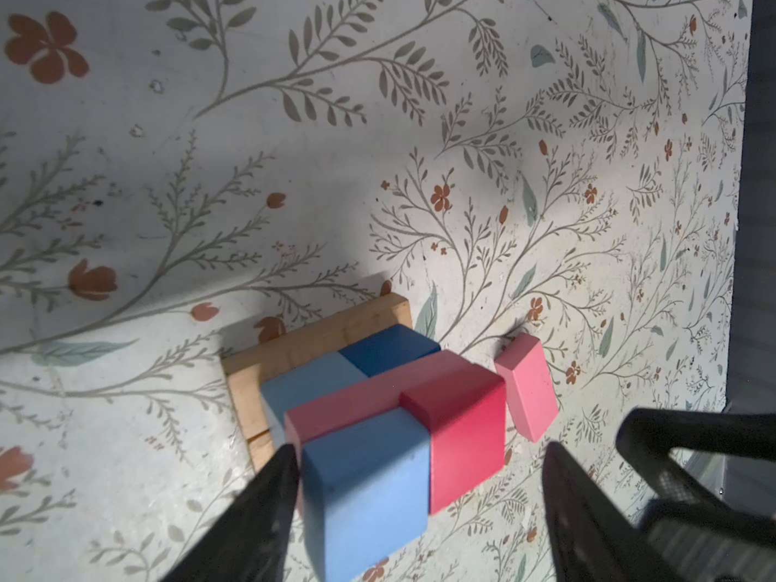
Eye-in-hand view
<question>Camera distance of the light blue cube at (366, 466)? Use centimetres.</question>
<answer>8.8 centimetres</answer>
<question>Shift needed to aim at the light blue cube at (366, 466), excluding any forward motion? Use centimetres.</question>
<answer>Left 1.2 centimetres, then up 0.6 centimetres</answer>
